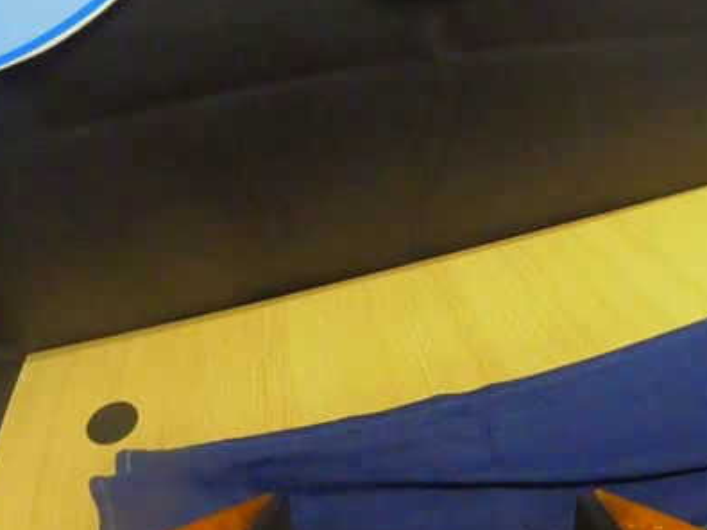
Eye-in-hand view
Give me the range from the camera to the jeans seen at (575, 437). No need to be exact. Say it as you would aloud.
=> Three hundred seventy millimetres.
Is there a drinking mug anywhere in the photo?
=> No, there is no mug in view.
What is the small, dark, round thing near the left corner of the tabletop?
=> It looks like a round cable hole or its cover in the tabletop.
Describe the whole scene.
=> A piece of dark blue cloth, which looks like a garment such as trousers, lies on a light wooden table. Behind the table is a dark backdrop, with part of a light blue rounded shape in the top left corner. Orange and black gripper tips show at the bottom edge.
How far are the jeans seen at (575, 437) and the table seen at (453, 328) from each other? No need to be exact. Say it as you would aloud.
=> One hundred sixty-two millimetres.
